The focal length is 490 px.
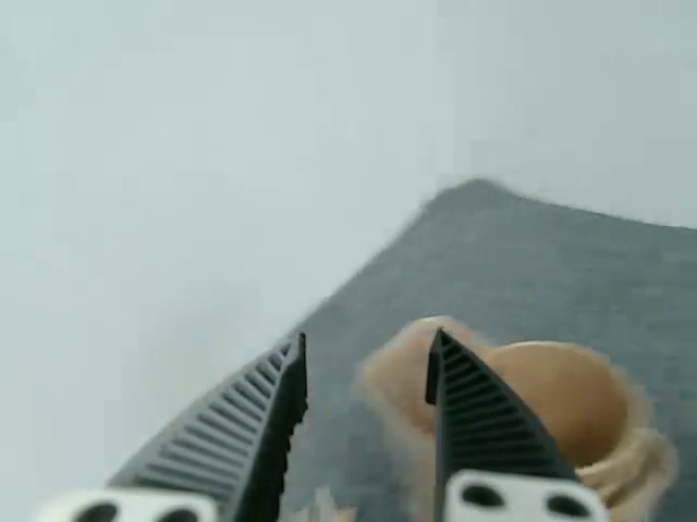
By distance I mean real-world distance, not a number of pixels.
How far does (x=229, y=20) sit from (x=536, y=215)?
40.3 centimetres

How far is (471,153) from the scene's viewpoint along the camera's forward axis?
2.068ft

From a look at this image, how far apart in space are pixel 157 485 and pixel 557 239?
0.549 meters

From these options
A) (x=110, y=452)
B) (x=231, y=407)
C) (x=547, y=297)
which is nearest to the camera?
(x=231, y=407)

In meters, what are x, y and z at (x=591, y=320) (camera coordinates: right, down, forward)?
(0.231, 0.055, 0.463)

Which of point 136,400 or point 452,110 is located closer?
point 136,400

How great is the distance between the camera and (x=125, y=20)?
0.351 m

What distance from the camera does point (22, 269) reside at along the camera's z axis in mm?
347

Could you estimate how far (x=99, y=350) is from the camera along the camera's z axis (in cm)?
40.3

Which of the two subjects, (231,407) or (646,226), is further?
(646,226)

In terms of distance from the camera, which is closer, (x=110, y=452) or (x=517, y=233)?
(x=110, y=452)

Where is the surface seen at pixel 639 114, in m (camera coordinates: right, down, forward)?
(0.283, -0.142, 0.476)

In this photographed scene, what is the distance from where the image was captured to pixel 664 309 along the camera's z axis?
1.484 ft

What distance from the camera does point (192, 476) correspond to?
0.081 m

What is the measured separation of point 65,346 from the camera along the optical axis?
38.3 cm

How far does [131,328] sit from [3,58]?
21.7cm

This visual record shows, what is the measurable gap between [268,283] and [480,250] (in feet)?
0.814

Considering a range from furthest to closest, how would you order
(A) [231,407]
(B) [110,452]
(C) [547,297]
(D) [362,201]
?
(D) [362,201] > (C) [547,297] > (B) [110,452] > (A) [231,407]

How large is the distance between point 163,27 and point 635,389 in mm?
467

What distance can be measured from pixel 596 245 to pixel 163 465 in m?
0.545

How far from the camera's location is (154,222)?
0.404 metres

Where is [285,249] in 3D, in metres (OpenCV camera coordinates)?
(-0.063, -0.013, 0.511)

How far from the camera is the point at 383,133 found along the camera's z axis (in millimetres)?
570
